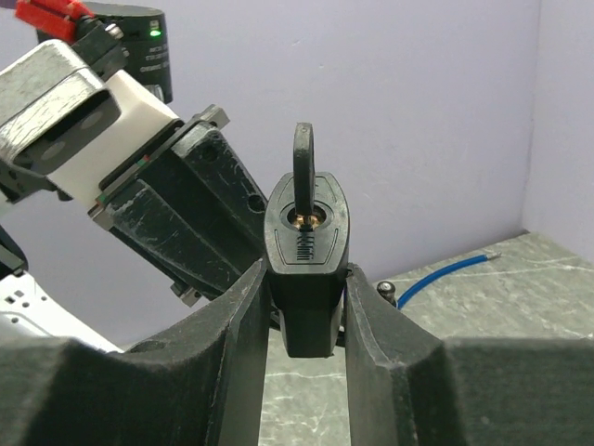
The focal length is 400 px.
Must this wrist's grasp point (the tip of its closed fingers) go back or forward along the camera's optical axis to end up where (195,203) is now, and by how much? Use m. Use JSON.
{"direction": "forward", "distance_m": 0.044}

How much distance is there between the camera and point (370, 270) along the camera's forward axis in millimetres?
819

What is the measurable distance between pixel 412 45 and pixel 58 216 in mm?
627

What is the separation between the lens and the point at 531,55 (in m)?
0.717

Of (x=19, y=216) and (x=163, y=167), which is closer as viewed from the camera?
(x=163, y=167)

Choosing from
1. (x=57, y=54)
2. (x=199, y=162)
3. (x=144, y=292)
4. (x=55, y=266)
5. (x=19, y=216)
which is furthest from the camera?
(x=144, y=292)

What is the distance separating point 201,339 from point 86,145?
0.133 meters

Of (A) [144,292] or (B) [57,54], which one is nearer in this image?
(B) [57,54]

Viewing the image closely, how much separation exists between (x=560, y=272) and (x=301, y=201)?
0.769m

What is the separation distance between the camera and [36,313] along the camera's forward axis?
0.432 m

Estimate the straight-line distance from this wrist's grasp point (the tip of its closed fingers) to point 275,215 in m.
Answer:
0.027

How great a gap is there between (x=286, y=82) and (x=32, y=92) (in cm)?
52.1

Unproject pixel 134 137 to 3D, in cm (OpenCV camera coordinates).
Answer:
(-7.3, -3.8, 18.5)

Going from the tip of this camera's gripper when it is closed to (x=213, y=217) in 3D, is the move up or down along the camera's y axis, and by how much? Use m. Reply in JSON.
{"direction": "up", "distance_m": 0.020}

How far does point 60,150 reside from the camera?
0.162 metres

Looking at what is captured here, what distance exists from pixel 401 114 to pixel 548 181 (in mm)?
346

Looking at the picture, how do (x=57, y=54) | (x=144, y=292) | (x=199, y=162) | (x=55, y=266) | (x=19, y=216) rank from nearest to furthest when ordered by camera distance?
(x=57, y=54) → (x=199, y=162) → (x=19, y=216) → (x=55, y=266) → (x=144, y=292)

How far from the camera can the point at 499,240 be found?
87.9cm

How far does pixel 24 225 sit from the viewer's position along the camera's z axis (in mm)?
637

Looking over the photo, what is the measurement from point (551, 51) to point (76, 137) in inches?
31.70

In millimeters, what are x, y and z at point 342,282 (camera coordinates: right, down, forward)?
(15, 19, 131)

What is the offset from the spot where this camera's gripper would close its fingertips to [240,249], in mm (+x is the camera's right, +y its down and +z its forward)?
(-32, -5, 52)

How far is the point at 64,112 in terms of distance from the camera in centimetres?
14.7

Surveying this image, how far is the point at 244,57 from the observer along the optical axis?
0.601 meters

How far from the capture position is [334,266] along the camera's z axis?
0.122 metres

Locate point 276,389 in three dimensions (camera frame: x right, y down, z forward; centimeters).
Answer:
(-3.1, 25.0, 60.8)

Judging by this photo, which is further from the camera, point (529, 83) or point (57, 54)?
point (529, 83)
